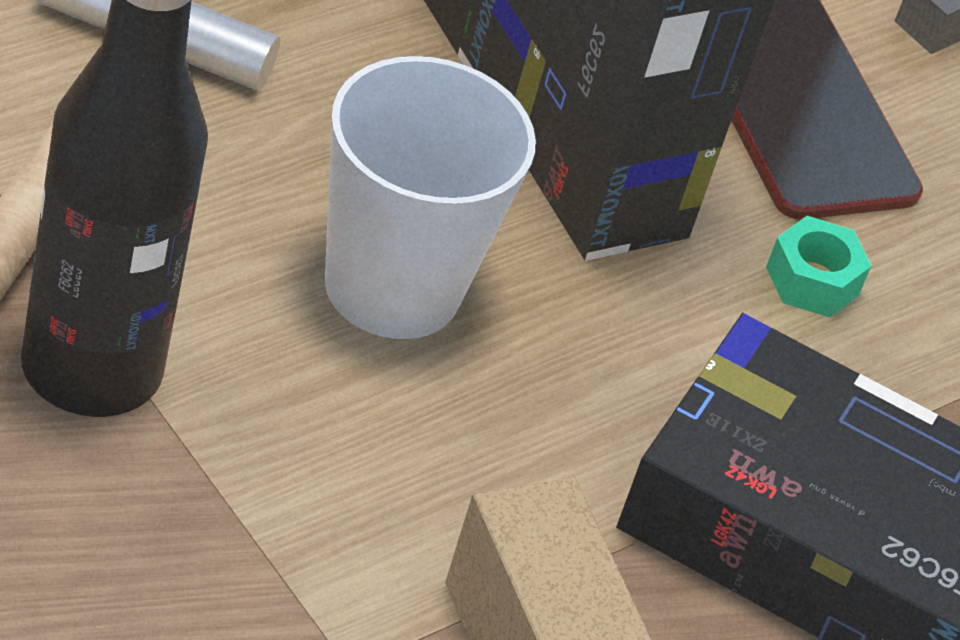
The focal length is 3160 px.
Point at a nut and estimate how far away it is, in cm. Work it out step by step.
Pixel: (822, 251)
Endpoints: (771, 252), (864, 280)
Size in the image = sqrt((864 - 771)^2 + (280 - 252)^2) = 97 px
Real size: about 4.3 cm
Distance from the camera = focal length * real size / size in the image = 3160 * 4.3 / 97 = 140.1 cm
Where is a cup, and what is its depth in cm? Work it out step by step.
Pixel: (428, 149)
Endpoints: (424, 335), (436, 58)
Size in the image = sqrt((436 - 424)^2 + (335 - 58)^2) = 277 px
Real size: about 12.0 cm
Distance from the camera = focal length * real size / size in the image = 3160 * 12.0 / 277 = 136.9 cm
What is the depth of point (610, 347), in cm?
138.4
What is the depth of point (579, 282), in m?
1.407
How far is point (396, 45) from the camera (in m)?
1.488
